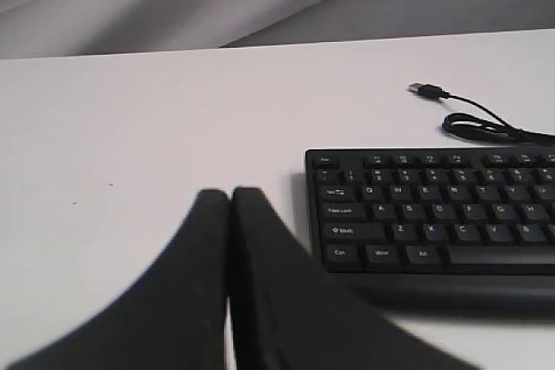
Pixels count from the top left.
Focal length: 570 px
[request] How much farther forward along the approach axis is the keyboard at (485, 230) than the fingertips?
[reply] ~0.205 metres.
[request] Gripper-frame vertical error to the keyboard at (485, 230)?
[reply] Down 0.128 metres.
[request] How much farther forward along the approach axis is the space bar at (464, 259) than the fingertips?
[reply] ~0.187 metres.
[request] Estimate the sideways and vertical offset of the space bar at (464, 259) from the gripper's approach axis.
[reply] Right 0.140 metres, then down 0.137 metres.
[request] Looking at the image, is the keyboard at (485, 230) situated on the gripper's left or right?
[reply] Right.
